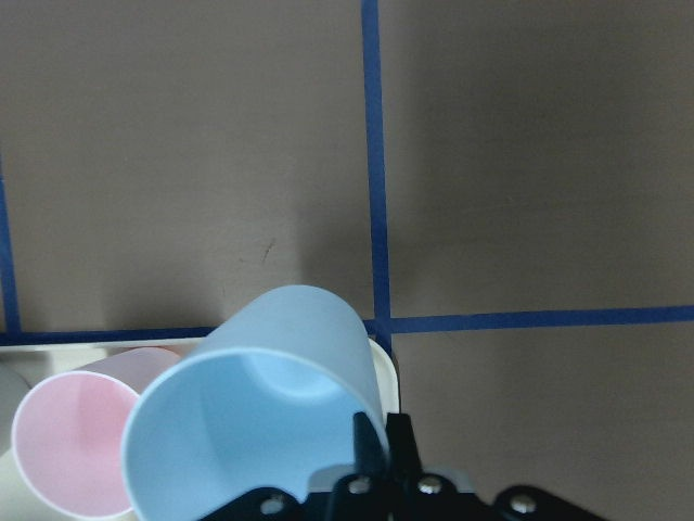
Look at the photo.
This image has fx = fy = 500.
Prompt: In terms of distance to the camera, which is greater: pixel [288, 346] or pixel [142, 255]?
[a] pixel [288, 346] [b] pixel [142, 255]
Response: [b] pixel [142, 255]

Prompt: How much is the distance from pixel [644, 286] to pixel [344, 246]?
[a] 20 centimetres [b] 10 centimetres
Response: [a] 20 centimetres

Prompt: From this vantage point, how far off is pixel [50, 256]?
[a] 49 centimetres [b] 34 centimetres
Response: [b] 34 centimetres

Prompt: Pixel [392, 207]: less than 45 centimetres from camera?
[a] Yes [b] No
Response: [a] Yes

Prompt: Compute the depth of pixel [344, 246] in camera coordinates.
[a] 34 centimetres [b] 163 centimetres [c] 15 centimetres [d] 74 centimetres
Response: [a] 34 centimetres

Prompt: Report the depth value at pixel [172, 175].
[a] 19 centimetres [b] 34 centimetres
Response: [b] 34 centimetres

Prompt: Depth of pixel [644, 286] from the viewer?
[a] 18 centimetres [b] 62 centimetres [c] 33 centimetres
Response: [c] 33 centimetres

